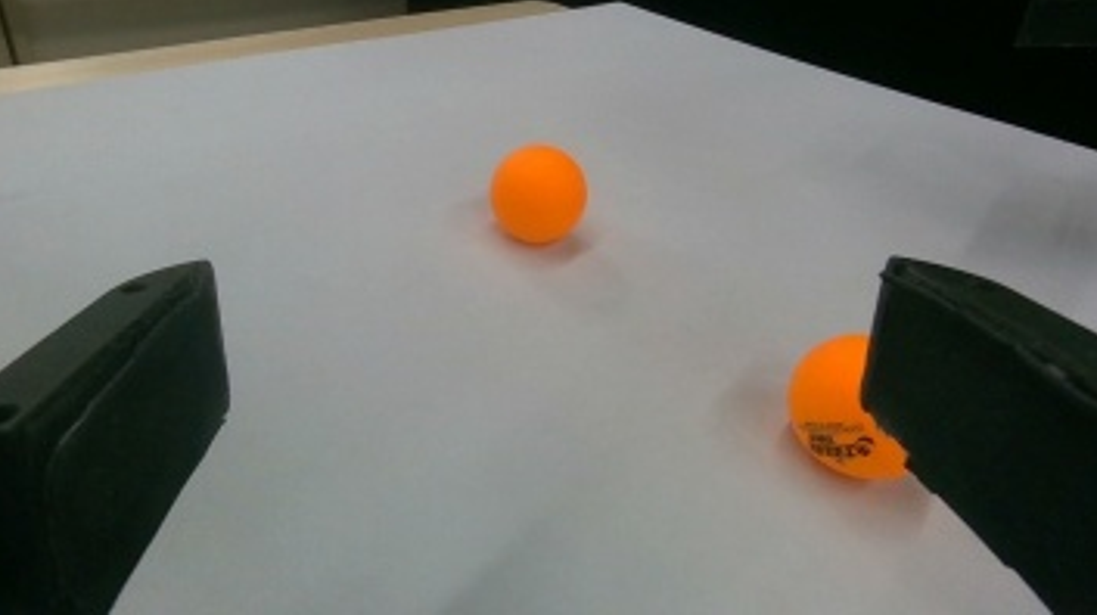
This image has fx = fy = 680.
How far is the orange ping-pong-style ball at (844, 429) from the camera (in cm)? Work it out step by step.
Physical span ≈ 3.6 cm
Opposite edges: (818, 346), (860, 476)
Span in pixels = √((860 - 818)² + (476 - 346)²) = 137 px
Depth = focal length · physical span / span in pixels = 680 · 3.6 / 137 = 17.9 cm
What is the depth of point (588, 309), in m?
0.25
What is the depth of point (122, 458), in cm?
6.6
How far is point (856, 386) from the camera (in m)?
0.18
